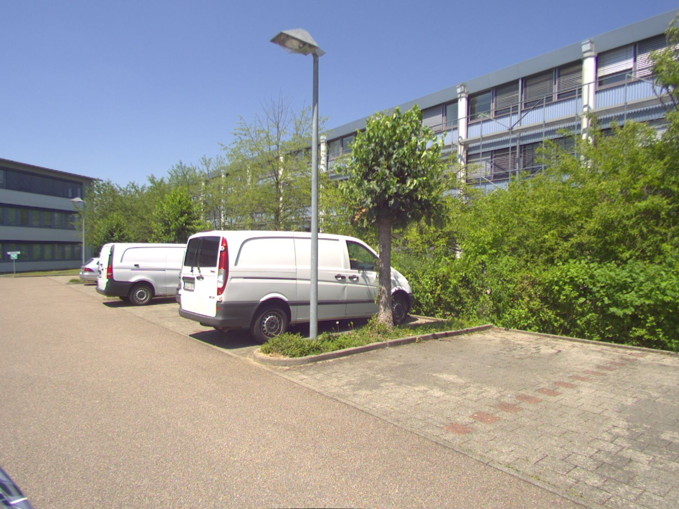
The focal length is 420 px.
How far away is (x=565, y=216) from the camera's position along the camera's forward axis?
8.74 m

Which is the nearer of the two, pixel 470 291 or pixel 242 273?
pixel 242 273

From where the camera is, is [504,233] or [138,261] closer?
[504,233]

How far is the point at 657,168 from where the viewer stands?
7.76 meters

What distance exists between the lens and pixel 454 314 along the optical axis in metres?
9.64

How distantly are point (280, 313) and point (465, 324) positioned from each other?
3.56 meters

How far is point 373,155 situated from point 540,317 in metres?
4.52

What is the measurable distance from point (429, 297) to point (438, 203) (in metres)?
3.16

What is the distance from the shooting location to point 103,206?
36300 millimetres

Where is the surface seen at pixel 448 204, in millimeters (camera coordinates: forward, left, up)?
(7440, -1891, 849)

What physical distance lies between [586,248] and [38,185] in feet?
154

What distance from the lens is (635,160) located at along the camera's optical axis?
7788 mm

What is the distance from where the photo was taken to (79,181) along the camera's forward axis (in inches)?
1769

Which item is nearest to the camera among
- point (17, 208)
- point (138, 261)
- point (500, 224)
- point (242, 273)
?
point (242, 273)

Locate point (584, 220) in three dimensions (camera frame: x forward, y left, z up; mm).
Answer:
(7983, -4483, 606)

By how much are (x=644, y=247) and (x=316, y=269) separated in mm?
5805

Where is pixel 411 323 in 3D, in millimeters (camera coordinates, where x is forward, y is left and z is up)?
(9382, -1570, -1478)

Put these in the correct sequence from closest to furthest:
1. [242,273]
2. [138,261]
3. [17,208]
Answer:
[242,273] < [138,261] < [17,208]

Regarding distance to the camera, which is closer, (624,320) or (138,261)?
(624,320)

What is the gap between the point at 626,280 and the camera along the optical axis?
6882mm

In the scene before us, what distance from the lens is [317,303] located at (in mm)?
6206

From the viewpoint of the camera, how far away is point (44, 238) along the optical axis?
40.6m

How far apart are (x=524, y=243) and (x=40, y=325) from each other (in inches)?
445
